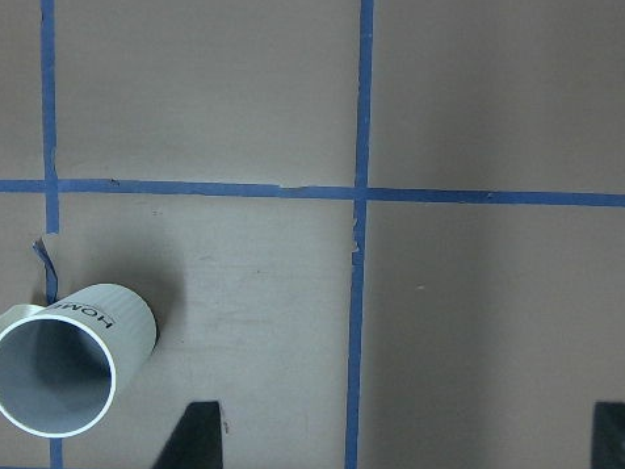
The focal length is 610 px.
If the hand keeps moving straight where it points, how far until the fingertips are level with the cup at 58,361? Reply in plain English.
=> Only counting the approach direction, the cup at 58,361 is forward of the fingertip plane by 29.0 cm.
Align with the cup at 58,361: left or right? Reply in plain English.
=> To line up with the cup at 58,361, the gripper must shift left.
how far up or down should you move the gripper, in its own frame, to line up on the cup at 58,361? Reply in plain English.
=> For the arm to point straight at the cup at 58,361, its up/down shift in the tool frame is 10.0 cm down.
